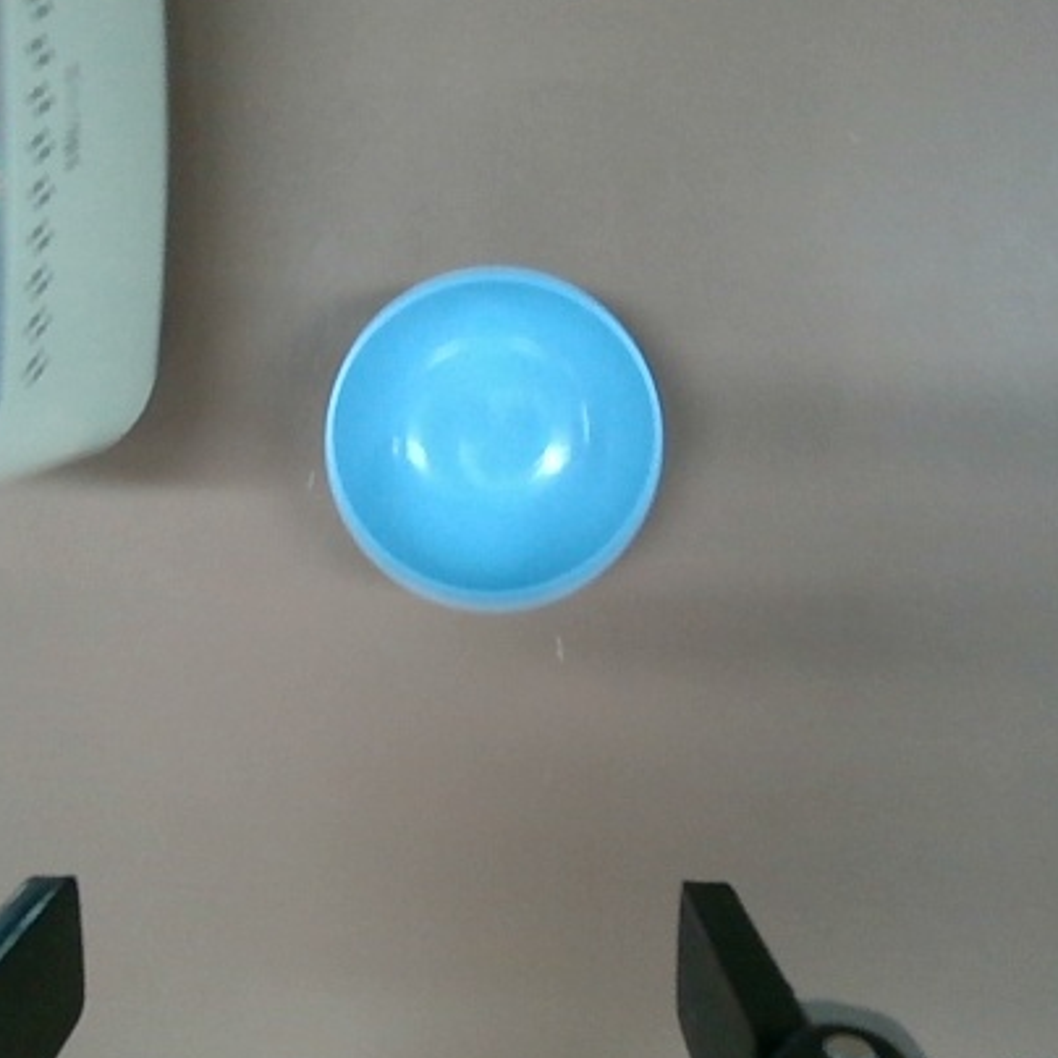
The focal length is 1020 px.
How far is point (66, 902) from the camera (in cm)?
14.7
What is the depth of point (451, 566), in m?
0.439
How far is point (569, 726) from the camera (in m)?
0.481
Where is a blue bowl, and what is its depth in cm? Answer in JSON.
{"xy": [496, 409], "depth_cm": 43.6}
